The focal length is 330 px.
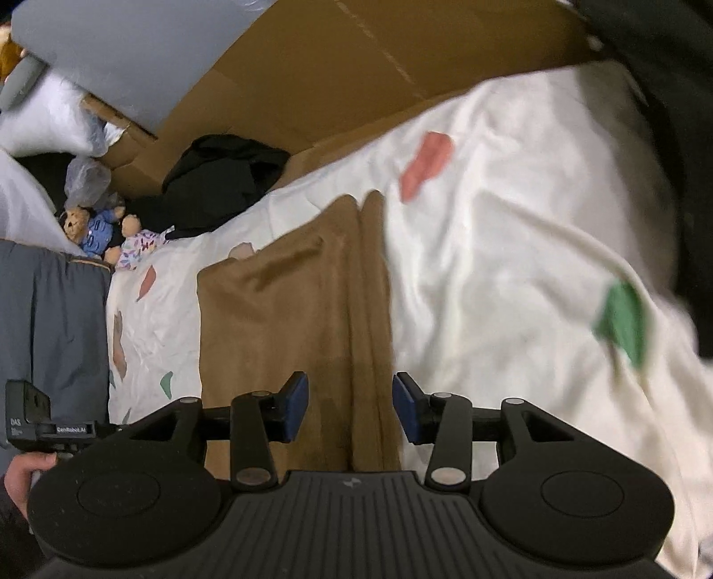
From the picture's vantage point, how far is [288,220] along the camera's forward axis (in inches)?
15.91

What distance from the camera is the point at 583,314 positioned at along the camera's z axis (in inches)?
6.32

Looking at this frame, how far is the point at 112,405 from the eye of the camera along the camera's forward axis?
646 millimetres

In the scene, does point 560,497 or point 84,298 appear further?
point 84,298

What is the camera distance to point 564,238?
17.9 cm

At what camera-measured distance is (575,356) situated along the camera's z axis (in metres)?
0.158

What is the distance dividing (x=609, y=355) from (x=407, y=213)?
0.201 meters

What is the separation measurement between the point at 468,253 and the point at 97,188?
0.897 m

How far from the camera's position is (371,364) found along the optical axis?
23.0 cm

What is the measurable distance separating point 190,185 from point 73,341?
19.68 inches

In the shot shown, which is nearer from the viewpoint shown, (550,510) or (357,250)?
(550,510)

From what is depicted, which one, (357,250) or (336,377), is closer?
(336,377)

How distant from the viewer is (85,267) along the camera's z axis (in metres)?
0.632

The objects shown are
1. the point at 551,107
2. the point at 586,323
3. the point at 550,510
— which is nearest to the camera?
the point at 550,510

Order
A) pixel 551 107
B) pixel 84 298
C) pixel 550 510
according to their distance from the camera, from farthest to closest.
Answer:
1. pixel 84 298
2. pixel 551 107
3. pixel 550 510

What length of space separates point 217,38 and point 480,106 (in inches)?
16.32

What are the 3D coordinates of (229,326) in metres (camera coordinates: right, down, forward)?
(-0.141, 0.026, 0.354)

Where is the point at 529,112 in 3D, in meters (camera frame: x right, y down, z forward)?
(0.149, -0.162, 0.220)

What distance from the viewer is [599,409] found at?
137 mm

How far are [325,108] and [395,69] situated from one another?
129 millimetres

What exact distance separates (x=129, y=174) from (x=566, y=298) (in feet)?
2.953

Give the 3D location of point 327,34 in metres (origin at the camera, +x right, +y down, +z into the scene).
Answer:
(-0.032, -0.313, 0.290)

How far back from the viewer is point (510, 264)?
0.669 ft
